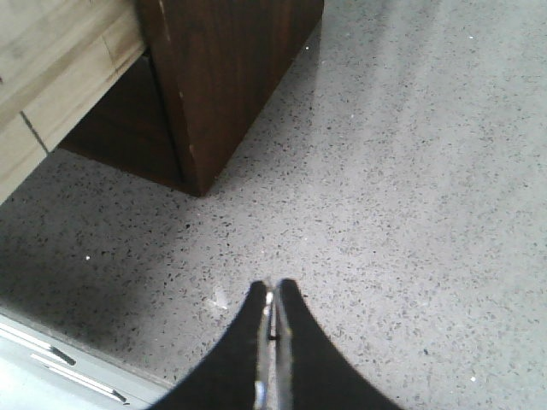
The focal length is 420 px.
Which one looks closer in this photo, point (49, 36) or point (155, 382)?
point (49, 36)

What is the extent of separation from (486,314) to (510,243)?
0.06m

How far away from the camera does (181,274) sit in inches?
10.20

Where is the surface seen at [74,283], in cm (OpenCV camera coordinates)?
(-12.2, 5.3, 25.5)

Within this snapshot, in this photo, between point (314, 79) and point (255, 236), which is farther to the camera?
point (314, 79)

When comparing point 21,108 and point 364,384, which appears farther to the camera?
point 21,108

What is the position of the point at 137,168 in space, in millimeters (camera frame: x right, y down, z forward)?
(-97, -19, 293)

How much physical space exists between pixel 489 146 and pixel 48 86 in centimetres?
30.0

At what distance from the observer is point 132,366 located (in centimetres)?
22.8

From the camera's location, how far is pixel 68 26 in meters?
0.15

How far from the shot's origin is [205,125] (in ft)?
0.83

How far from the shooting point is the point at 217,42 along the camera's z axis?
231mm

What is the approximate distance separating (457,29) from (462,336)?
1.018 ft

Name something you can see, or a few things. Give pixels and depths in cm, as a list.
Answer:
- dark wooden cabinet [230,77]: 26.1 cm

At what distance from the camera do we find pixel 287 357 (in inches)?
3.08

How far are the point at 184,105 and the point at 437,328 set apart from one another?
0.19 metres

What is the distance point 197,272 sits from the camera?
0.26m

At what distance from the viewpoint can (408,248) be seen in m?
0.27
